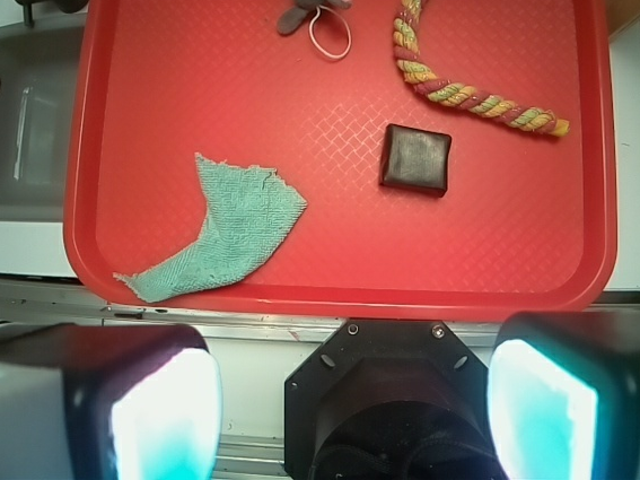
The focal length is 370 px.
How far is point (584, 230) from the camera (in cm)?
27.5
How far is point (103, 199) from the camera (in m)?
0.289
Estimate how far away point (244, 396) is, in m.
0.279
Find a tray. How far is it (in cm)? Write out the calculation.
Pixel: (190, 72)
Edge pixels: (72, 129), (612, 129)
Apparent span = 612 - 72 = 540 px
Actual span ~ 41.4 cm
Distance from the camera = focal length * actual span / apparent span = 370 * 41.4 / 540 = 28.4 cm
